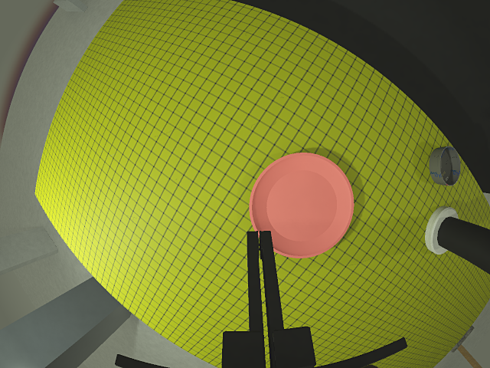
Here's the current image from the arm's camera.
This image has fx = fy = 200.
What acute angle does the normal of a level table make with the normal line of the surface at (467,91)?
90 degrees
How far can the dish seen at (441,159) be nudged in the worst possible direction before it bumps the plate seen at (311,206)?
17.0 cm
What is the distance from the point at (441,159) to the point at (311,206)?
27.0 cm
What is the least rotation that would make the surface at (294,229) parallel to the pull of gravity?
90 degrees
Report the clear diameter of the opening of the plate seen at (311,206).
14.4 cm
